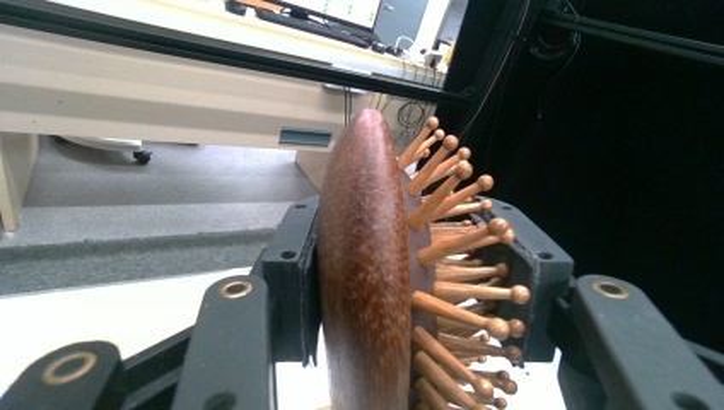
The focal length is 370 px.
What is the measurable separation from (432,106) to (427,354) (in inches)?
62.45

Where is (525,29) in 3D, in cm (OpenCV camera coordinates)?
(52.6, -56.0, 117.7)

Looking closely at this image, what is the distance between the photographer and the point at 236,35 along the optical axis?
1.076 meters

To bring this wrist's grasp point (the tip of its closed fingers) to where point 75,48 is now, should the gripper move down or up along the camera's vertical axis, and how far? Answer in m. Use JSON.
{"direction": "up", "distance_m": 0.411}

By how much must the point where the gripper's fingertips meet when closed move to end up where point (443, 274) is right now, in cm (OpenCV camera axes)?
(1.0, 1.1, -1.7)

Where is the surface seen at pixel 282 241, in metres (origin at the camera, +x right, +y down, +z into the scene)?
(-0.019, 0.009, 0.088)

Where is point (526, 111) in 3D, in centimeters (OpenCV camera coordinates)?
(60.2, -33.6, 133.9)

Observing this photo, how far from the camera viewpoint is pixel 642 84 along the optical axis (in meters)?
1.034

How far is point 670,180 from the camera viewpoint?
3.267 ft

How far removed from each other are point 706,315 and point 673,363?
1.258 m

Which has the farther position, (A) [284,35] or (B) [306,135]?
(B) [306,135]

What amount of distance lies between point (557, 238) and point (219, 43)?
3.922 ft

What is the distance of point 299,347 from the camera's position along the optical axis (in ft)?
0.267

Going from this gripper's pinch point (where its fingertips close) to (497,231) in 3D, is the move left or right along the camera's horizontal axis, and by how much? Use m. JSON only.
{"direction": "right", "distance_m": 0.022}

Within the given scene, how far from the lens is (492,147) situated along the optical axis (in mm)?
1374

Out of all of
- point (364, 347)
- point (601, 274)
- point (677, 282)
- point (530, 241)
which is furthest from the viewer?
point (601, 274)

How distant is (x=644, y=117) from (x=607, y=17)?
317 millimetres

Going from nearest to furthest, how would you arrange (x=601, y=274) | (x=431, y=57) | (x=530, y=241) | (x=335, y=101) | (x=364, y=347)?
(x=364, y=347) < (x=530, y=241) < (x=601, y=274) < (x=335, y=101) < (x=431, y=57)

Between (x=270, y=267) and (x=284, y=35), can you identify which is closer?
(x=270, y=267)

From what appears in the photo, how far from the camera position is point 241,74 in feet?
3.854

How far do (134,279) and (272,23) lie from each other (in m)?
0.924

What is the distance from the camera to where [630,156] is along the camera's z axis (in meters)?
1.078

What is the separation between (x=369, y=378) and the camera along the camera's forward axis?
6.8 cm

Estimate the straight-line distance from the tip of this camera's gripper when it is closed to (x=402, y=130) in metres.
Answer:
1.541

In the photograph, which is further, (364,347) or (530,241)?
(530,241)

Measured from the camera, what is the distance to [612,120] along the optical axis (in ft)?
3.655

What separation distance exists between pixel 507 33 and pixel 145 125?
1.183 m
